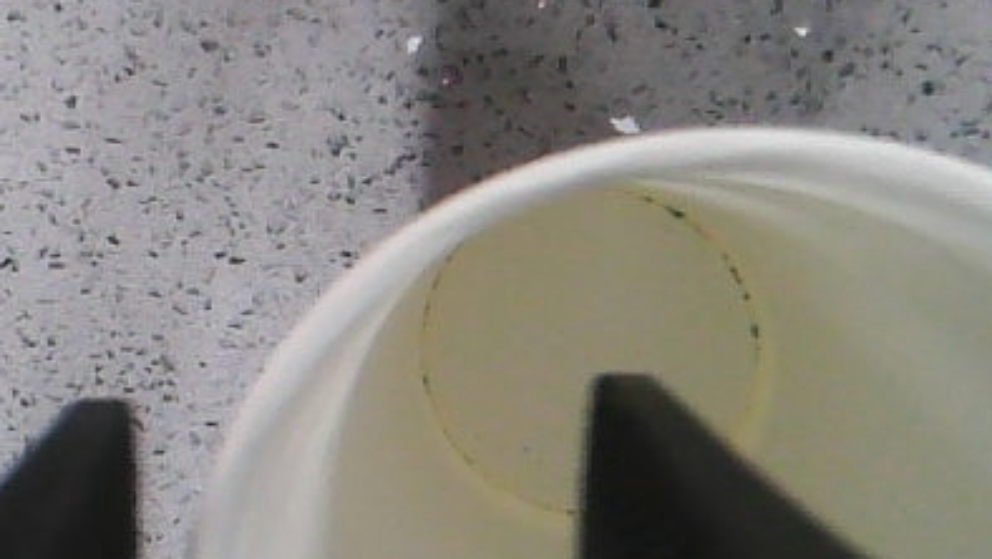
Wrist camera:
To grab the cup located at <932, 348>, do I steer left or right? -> right
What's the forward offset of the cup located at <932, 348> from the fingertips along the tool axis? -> 2.3 centimetres
